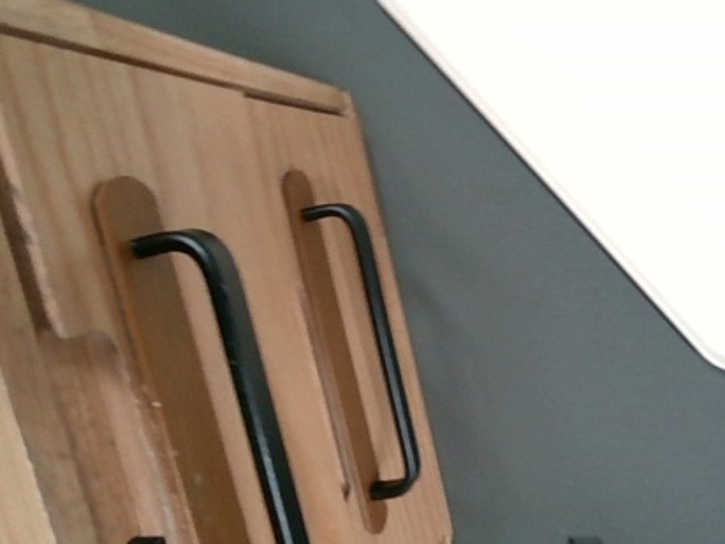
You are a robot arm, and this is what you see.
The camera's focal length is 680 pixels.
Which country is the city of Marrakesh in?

Marrakesh is in Morocco.

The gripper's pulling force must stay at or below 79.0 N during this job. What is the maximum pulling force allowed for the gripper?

The maximum pulling force allowed is 79.0 N.

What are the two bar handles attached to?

The wooden piece on the left

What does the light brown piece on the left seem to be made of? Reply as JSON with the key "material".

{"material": "wood"}

Let me know the depth of point (688, 166). In centimeters, please. Roughly is fine. Spell it out.

forty-two centimetres

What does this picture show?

A wooden piece with two black bar handles sits against a dark grey surface, with a bright white panel at the upper right.

